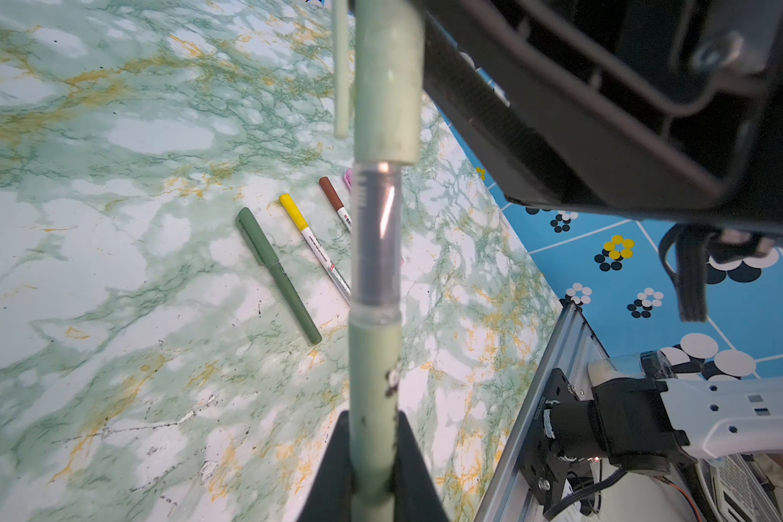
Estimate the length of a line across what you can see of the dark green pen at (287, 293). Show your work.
True size ~ 13.6 cm
Endpoints: (239, 211), (317, 343)
Size in the image = sqrt((317 - 239)**2 + (343 - 211)**2) = 153 px
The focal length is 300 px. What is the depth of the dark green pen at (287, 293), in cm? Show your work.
Distance from the camera = focal length * true size / size in the image = 300 * 13.6 / 153 = 26.7 cm
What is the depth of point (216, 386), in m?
0.23
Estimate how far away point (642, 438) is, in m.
0.33
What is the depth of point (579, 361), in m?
0.56
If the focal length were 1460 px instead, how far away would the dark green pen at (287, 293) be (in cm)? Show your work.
Distance from the camera = focal length * true size / size in the image = 1460 * 13.6 / 153 = 129.8 cm
